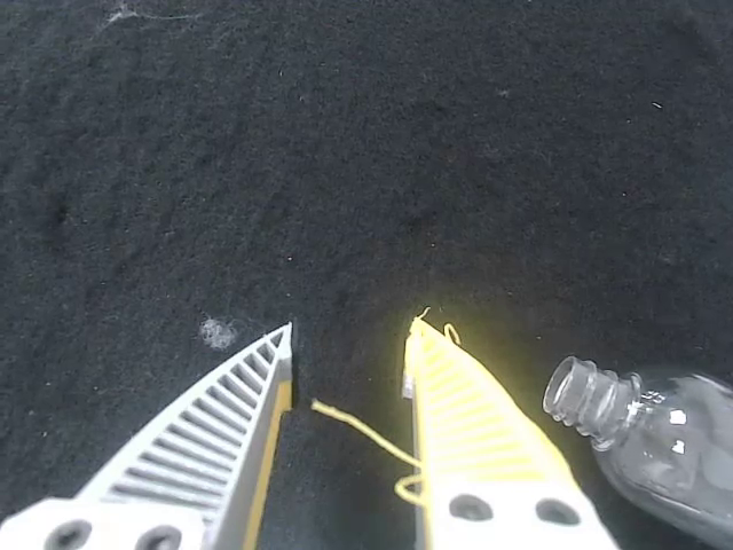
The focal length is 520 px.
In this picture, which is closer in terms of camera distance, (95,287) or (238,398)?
(238,398)

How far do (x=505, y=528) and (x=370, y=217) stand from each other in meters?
0.13

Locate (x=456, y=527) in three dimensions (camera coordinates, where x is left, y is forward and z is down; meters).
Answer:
(-0.015, 0.075, 0.037)

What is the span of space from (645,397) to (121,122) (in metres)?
0.20

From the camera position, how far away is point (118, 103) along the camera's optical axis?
20.3 cm

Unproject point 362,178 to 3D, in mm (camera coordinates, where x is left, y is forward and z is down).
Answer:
(-4, 195, -34)

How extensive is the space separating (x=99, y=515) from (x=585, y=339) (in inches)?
5.96

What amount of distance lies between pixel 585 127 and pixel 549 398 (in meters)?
0.12

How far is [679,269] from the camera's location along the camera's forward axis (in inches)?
7.29

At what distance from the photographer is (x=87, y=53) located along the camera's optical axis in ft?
0.69

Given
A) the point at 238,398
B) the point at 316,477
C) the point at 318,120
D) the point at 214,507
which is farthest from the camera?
the point at 318,120

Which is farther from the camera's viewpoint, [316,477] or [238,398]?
[316,477]

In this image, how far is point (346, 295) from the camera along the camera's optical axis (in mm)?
176

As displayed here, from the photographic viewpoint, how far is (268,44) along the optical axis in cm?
22.0

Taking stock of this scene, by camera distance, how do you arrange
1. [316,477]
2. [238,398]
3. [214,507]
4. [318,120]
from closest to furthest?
1. [214,507]
2. [238,398]
3. [316,477]
4. [318,120]

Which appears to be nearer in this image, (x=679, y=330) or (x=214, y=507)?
(x=214, y=507)

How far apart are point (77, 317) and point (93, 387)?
2.4cm

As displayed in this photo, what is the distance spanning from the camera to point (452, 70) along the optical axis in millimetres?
219

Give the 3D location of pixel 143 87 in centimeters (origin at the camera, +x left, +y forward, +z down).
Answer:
(8.3, 20.7, -7.1)

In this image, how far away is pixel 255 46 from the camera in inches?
8.60

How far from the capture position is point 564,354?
0.17 metres

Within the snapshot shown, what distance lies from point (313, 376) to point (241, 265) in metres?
0.05

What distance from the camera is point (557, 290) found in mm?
180
